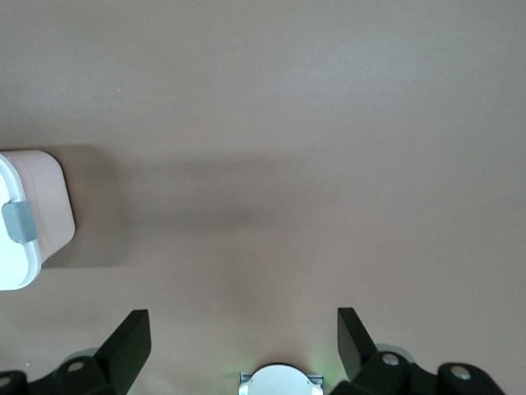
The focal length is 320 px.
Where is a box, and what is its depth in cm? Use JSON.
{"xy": [33, 206], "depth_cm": 51.4}
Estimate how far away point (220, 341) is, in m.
0.694
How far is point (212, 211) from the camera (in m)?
0.615
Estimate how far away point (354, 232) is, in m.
0.600
